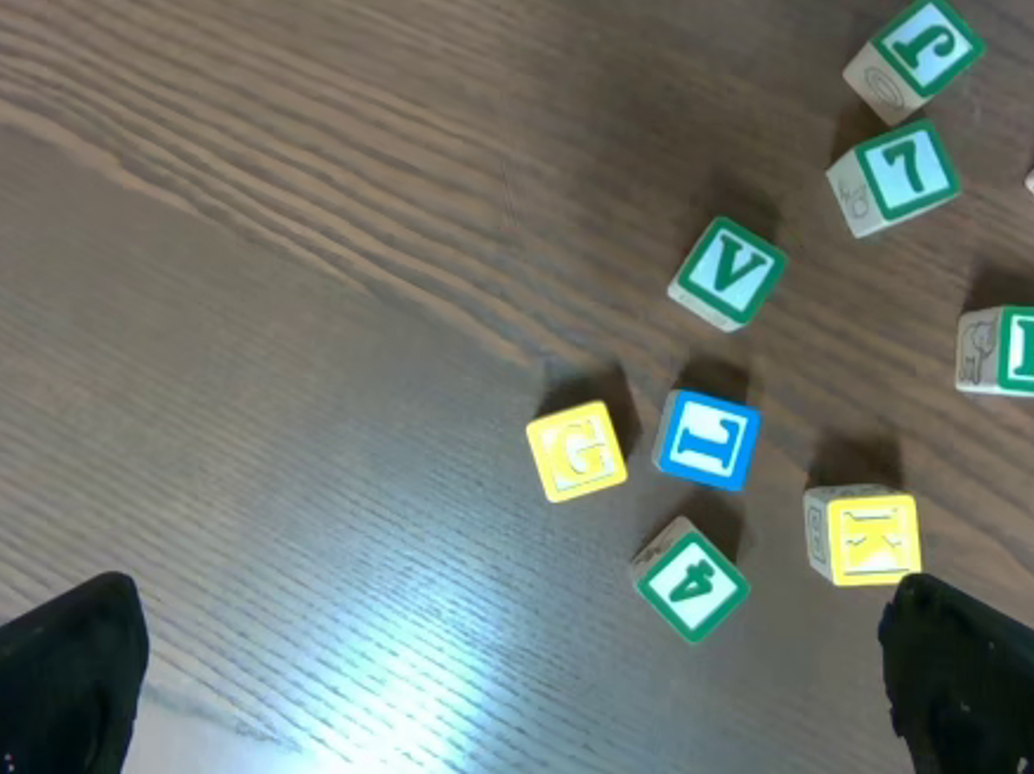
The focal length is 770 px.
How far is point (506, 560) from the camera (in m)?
0.30
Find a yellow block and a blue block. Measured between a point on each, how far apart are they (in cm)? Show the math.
Yellow block: pixel (572, 435), depth: about 27.6 cm
Blue block: pixel (707, 435), depth: about 27.1 cm
Gap in the image plane: about 4.7 cm
Depth gap = 27.6 - 27.1 = 0.5 cm
Total distance = sqrt(gap in the image plane^2 + depth gap^2) = sqrt(4.7^2 + 0.5^2) = 4.7 cm
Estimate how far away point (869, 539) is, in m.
0.27
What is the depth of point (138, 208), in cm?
32.7
